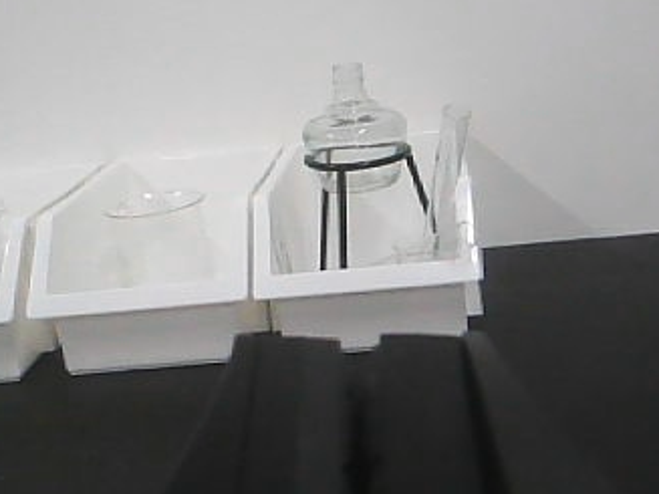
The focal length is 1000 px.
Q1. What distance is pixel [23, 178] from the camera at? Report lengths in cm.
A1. I'd estimate 90.8 centimeters.

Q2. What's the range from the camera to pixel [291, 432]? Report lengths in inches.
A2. Pixel [291, 432] sits about 3.7 inches away.

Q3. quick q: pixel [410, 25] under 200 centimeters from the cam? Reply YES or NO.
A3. YES

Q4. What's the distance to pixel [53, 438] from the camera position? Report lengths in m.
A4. About 0.644 meters.

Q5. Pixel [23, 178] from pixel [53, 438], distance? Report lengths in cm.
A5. It comes to 33.6 centimeters.

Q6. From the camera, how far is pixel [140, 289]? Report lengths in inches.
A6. Close to 27.2 inches.

